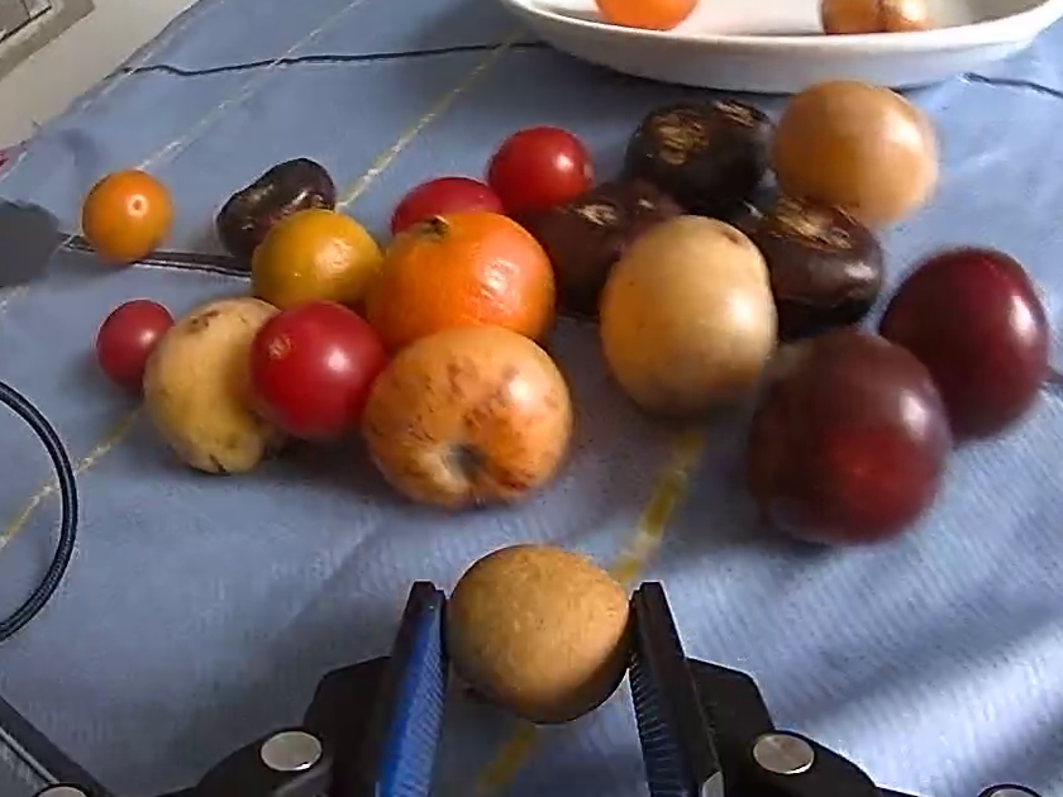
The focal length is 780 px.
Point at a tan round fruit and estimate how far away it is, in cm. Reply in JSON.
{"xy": [532, 623], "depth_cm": 10.5}
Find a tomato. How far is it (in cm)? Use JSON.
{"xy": [314, 361], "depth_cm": 15.4}
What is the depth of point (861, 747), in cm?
10.9
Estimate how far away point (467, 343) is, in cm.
15.0
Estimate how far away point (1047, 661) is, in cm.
11.2
